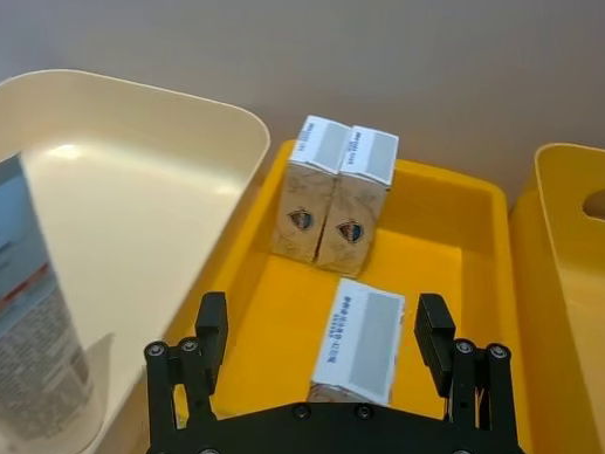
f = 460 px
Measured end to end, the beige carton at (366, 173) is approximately 4 inches.
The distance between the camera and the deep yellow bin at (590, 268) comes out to 15 inches.
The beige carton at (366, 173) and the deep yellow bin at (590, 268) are 9 inches apart.
